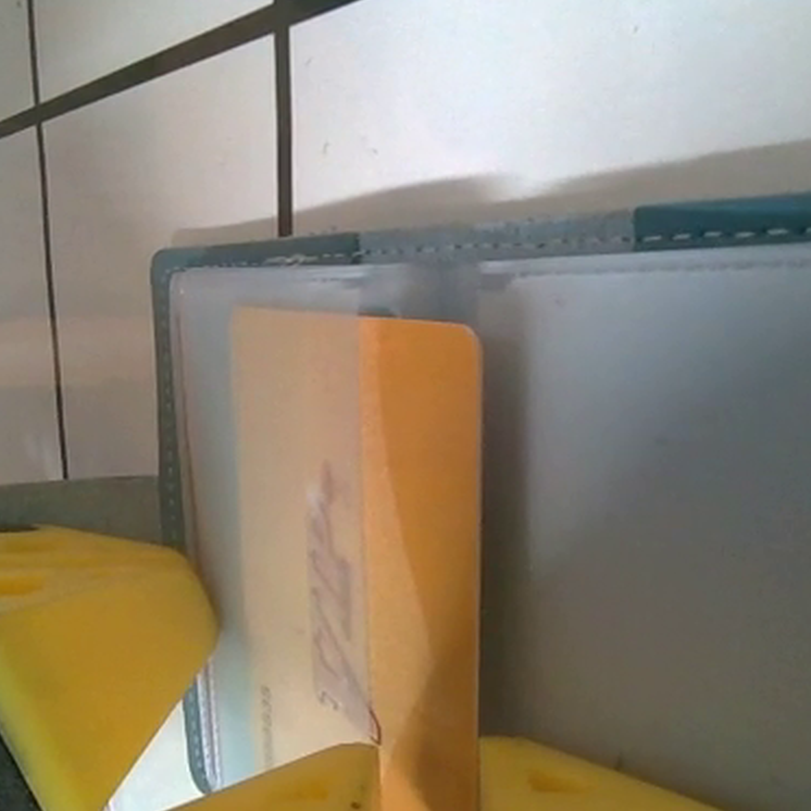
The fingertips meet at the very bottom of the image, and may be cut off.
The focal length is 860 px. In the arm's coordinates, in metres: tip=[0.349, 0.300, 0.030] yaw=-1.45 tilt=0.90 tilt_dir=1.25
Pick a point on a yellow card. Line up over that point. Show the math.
Yellow card: pixel (422, 525)
Where the gripper would land: (429, 784)
Error right in the picture ≈ 0.002 m
Error up in the picture ≈ 0.029 m
Picture right, in the arm's axes = (cos(yaw), sin(yaw)) = (cos(-1.45), sin(-1.45)) = (0.121, -0.993)
Picture up, in the arm's axes = (-sin(yaw), cos(yaw)) = (0.993, 0.121)
Move = error right × picture right + error up × picture up = 0.002 × (0.121, -0.993) + 0.029 × (0.993, 0.121) = (0.029, 0.002) m
Target = tip + move = (0.349, 0.300) + (0.029, 0.002) = (0.378, 0.302) m
Length of the move = √(0.029² + 0.002²) = 0.029 m
Lined up already (within 0.02 m)? 0.029 ≥ 0.02, so no
